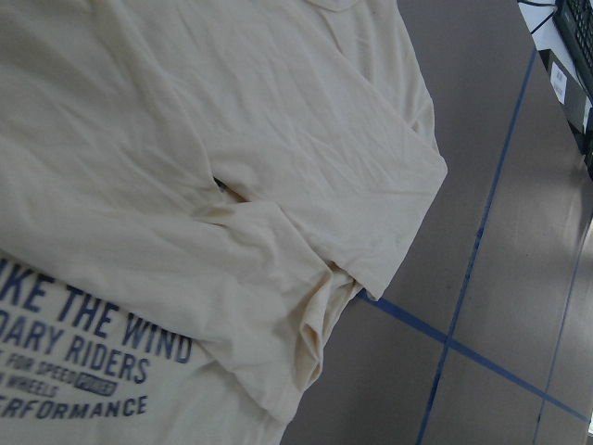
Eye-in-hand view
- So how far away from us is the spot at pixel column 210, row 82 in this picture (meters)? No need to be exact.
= 0.24
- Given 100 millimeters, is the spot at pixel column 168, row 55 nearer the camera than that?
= no
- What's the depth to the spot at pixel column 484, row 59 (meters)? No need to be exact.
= 0.47
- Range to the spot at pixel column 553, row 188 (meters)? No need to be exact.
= 0.66
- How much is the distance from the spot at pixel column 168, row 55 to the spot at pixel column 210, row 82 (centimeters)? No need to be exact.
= 3
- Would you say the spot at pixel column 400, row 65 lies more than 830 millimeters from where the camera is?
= no
